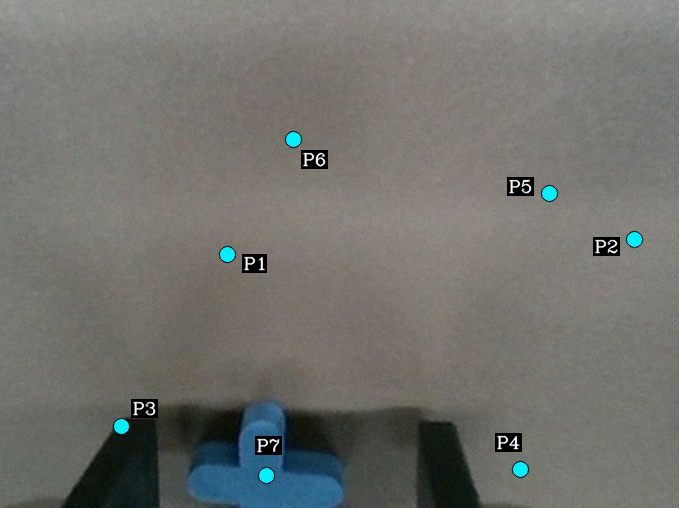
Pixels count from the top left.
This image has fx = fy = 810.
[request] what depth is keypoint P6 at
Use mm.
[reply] 145 millimetres
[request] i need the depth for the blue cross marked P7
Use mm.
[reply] 155 millimetres
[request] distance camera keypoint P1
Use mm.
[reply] 151 millimetres
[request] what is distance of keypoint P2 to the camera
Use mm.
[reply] 151 millimetres
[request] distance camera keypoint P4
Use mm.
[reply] 165 millimetres
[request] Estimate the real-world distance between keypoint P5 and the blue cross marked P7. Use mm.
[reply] 74 millimetres
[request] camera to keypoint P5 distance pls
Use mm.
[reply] 148 millimetres
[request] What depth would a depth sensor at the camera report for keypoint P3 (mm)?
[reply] 158 millimetres
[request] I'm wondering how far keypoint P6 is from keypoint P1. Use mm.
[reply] 25 millimetres
